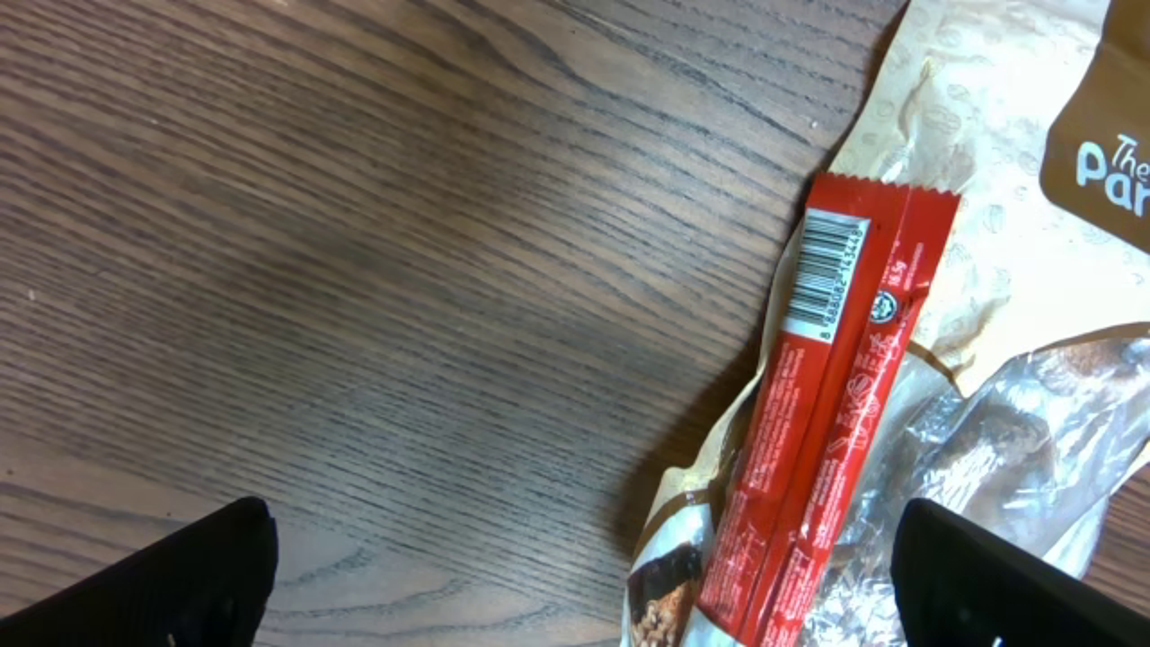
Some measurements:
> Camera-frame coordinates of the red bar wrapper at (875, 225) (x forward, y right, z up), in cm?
(14.4, 7.4, 2.5)
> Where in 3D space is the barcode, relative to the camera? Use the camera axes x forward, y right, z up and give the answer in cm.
(14.9, 6.5, 2.4)
